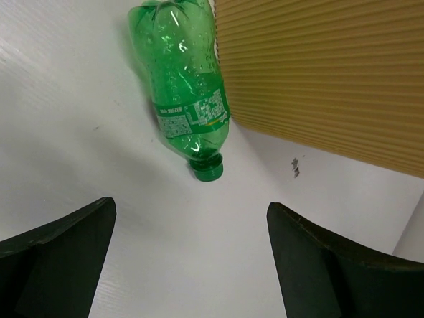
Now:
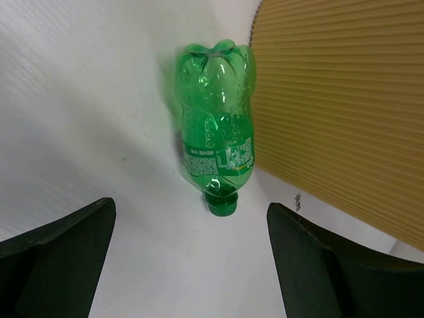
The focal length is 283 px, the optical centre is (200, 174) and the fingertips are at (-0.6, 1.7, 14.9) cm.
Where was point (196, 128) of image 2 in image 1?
[161, 86]
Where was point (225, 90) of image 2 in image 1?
[182, 39]
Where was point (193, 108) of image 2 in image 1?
[153, 64]
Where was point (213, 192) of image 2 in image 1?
[194, 156]
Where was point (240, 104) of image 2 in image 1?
[202, 53]
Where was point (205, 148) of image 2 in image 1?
[173, 105]
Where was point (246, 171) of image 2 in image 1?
[220, 126]
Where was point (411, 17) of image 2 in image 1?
out of view
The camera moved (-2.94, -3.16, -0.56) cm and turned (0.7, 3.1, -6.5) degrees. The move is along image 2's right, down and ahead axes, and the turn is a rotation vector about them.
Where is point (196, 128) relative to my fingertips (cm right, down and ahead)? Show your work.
Match in image 1: (161, 86)
Lens distortion: small
Corrected for the turn = (161, 86) rotated by (-0.7, -3.1, 6.5) degrees = (156, 84)
Parallax in y = 84 − 128 = -44 px
Pixels from centre = 84 − 174 = -90 px
Depth = (focal length × move down − pixels from centre × move ahead) / parallax = (283 × (-3.16) − (-90) × (-0.56)) / (-44) = (-894.28 − 50.4) / (-44) = -944.68 / (-44) = 21.5 cm
Right of the camera = (x − centre x) × depth / focal length = (196 − 200) × 21.5 / 283 = -0.3 cm
Down from the camera = (y − centre y) × depth / focal length = (128 − 174) × 21.5 / 283 = -3.5 cm
From the fingertips = (right, down, depth) − fingertips = (-0.3, -3.5, 21.5) − (-0.6, 1.7, 14.9) = (0.3, -5.2, 6.6) cm
Between the fingers? no
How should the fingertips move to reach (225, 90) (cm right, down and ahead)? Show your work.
Match in image 1: (182, 39)
Lens distortion: small
Corrected for the turn = (182, 39) rotated by (-0.7, -3.1, 6.5) degrees = (182, 41)
Parallax in y = 41 − 90 = -49 px
Pixels from centre = 41 − 174 = -133 px
Depth = (focal length × move down − pixels from centre × move ahead) / parallax = (283 × (-3.16) − (-133) × (-0.56)) / (-49) = (-894.28 − 74.48) / (-49) = -968.76 / (-49) = 19.8 cm
Right of the camera = (x − centre x) × depth / focal length = (225 − 200) × 19.8 / 283 = 1.7 cm
Down from the camera = (y − centre y) × depth / focal length = (90 − 174) × 19.8 / 283 = -5.9 cm
From the fingertips = (right, down, depth) − fingertips = (1.7, -5.9, 19.8) − (-0.6, 1.7, 14.9) = (2.3, -7.6, 4.9) cm
Between the fingers? no
